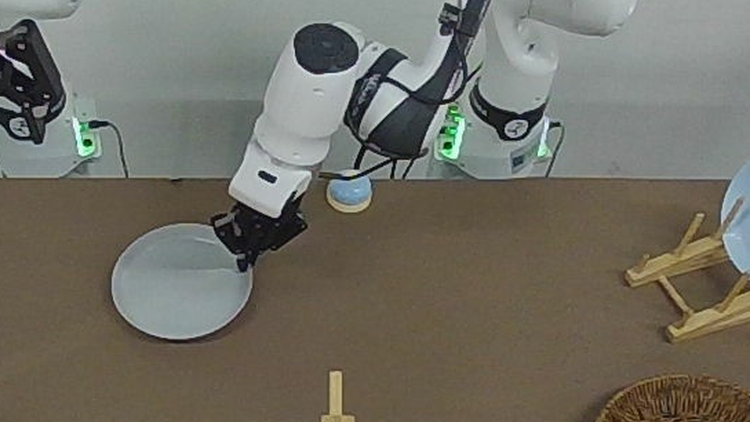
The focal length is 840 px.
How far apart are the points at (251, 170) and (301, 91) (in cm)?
11.5
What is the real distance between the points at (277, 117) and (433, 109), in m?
0.174
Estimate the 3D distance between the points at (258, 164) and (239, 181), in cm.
3.1
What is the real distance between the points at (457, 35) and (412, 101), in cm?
8.1
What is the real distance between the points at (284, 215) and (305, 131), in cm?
14.1
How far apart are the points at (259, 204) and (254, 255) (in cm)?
18.4
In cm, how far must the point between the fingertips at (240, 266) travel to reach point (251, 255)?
3.7
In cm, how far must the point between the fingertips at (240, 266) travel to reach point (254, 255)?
3.7
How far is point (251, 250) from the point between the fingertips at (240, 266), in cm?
4.1
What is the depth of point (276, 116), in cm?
90.3
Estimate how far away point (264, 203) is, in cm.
93.5
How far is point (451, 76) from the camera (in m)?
0.924
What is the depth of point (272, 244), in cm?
110.7
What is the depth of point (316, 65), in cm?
85.7
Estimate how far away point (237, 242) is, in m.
1.098
